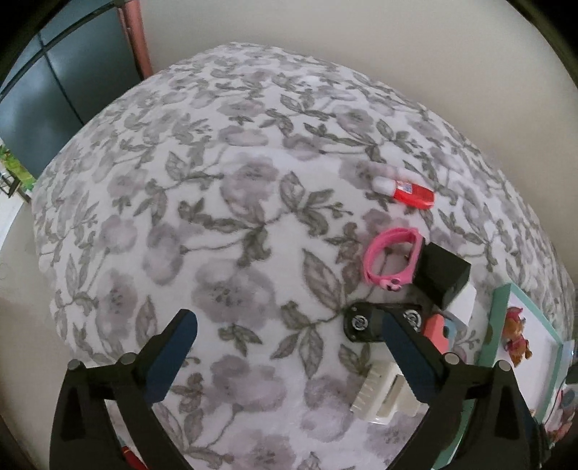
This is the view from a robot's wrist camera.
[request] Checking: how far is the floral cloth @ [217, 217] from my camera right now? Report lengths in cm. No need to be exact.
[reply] 20 centimetres.
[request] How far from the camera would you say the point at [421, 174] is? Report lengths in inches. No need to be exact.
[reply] 9 inches.
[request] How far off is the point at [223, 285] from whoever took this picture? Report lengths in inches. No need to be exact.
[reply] 7 inches.
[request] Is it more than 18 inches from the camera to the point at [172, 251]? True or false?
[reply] False.
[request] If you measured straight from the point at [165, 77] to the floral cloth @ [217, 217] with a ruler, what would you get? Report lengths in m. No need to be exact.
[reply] 0.44 metres.
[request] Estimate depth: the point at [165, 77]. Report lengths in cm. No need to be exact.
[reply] 34 centimetres.
